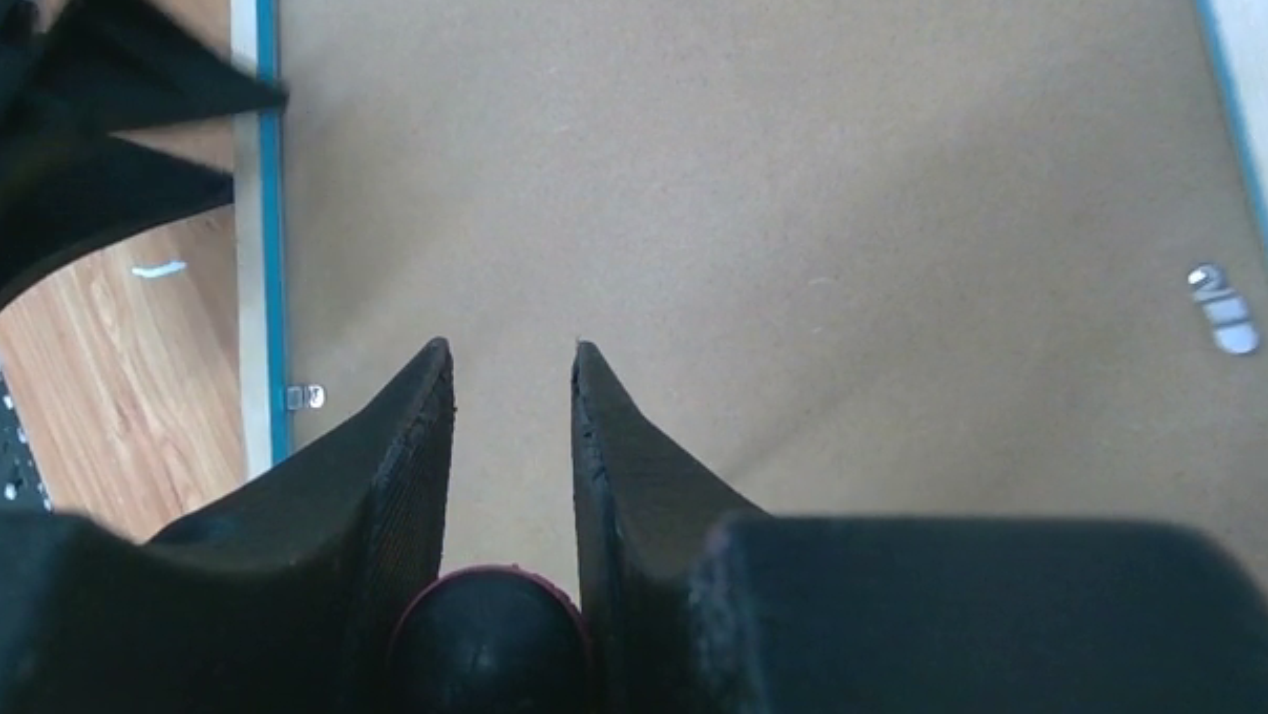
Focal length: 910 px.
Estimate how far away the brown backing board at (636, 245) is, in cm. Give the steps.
True size ~ 30.8 cm
Edges: (288, 245), (1258, 245)
Apparent size = 1258 - 288 = 970 px
Distance from the camera = focal length * true size / apparent size = 910 * 30.8 / 970 = 28.9 cm
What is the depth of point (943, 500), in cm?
23.9
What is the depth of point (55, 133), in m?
0.272
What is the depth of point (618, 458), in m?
0.094
